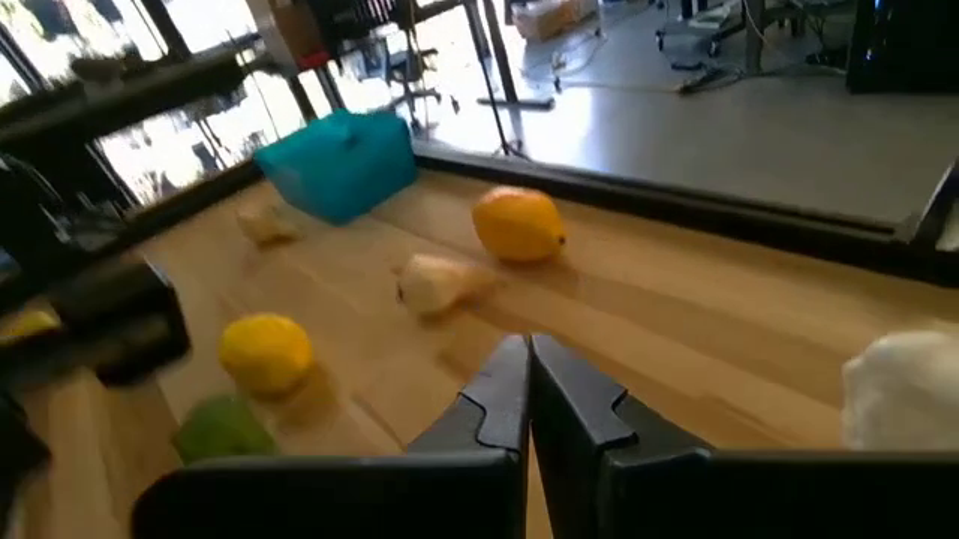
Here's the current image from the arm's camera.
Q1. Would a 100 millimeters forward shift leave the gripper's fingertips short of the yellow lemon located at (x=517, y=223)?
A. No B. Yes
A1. B

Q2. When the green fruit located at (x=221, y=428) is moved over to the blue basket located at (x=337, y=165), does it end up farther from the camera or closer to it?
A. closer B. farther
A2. B

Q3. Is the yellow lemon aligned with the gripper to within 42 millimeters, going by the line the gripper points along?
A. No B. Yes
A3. B

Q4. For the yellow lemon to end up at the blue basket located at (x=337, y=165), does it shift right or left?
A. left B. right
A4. A

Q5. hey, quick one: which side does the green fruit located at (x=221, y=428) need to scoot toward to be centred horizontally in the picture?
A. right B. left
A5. A

